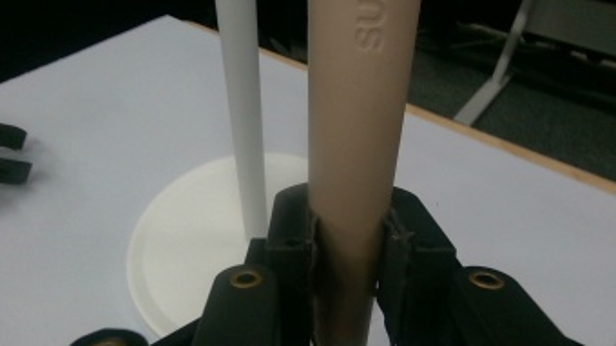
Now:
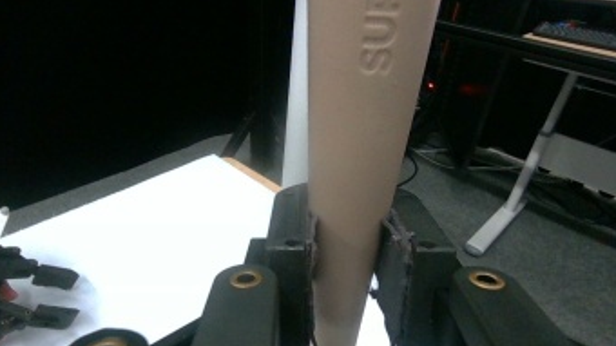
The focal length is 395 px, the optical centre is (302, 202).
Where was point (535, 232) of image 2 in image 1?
[521, 103]
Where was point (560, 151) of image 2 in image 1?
[548, 11]
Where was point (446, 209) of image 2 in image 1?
[430, 90]
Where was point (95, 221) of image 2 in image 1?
[40, 91]
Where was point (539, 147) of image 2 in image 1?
[525, 8]
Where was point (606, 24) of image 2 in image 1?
out of view
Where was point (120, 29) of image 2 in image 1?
out of view
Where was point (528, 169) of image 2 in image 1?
[513, 35]
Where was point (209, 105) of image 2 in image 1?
[166, 4]
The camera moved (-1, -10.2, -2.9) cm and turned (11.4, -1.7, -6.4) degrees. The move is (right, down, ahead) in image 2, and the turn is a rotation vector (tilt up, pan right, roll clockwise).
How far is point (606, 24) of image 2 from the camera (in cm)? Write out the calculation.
Same point in image 1: out of view, so can't triangulate
Depth by eye: about 129.6 cm
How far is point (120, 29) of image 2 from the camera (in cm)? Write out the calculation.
Same point in image 1: out of view, so can't triangulate
Depth by eye: about 146.2 cm
